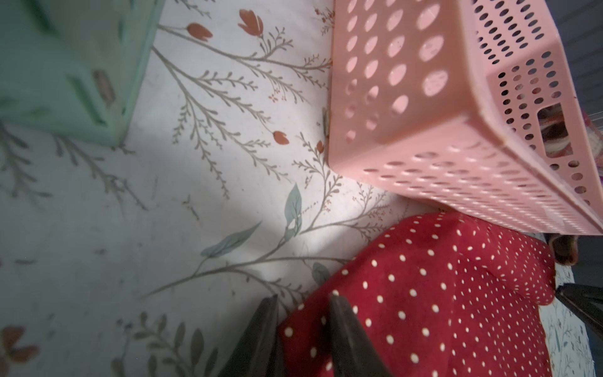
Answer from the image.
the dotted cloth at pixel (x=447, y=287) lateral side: Right
